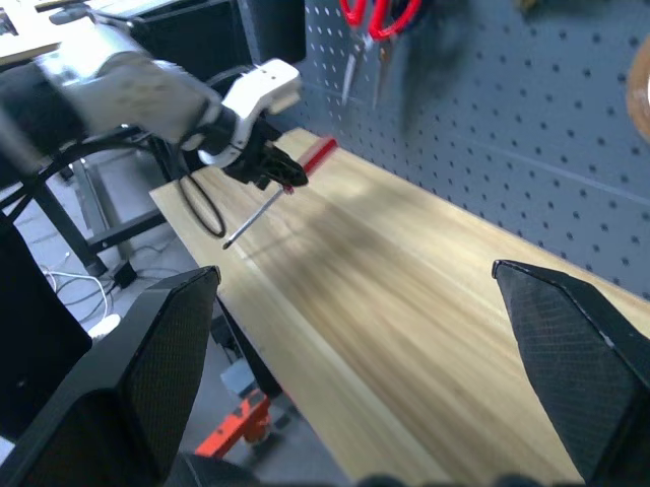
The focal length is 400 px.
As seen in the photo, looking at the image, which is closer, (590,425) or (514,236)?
(590,425)

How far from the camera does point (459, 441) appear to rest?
10.86 inches

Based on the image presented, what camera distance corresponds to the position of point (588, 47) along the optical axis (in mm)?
276

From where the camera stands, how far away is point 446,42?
371mm

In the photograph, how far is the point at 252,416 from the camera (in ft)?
2.819

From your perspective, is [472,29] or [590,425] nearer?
[590,425]

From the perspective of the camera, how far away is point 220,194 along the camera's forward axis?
58.1 centimetres

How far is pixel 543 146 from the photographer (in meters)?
0.342

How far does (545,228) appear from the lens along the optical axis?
0.379m

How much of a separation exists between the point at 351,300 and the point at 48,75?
0.301m

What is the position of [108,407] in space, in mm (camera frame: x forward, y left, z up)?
(61, 33, -25)

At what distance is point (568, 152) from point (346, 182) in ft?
0.934

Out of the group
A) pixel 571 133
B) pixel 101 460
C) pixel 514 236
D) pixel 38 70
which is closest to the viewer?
pixel 101 460

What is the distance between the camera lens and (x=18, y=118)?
10.13 inches

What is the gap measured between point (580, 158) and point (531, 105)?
0.060m

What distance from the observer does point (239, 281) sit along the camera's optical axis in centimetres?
43.7

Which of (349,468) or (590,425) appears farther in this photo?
(349,468)

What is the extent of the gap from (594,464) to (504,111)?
351 mm

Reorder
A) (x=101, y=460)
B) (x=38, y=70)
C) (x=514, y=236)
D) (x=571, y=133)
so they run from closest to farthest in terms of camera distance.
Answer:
1. (x=101, y=460)
2. (x=38, y=70)
3. (x=571, y=133)
4. (x=514, y=236)

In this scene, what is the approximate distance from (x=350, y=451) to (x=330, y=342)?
0.315 ft

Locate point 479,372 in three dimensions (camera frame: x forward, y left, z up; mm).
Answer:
(311, -127, -102)

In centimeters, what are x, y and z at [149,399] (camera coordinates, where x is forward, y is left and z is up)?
(6.7, 2.9, -2.6)

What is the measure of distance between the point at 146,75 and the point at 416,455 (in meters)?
0.335
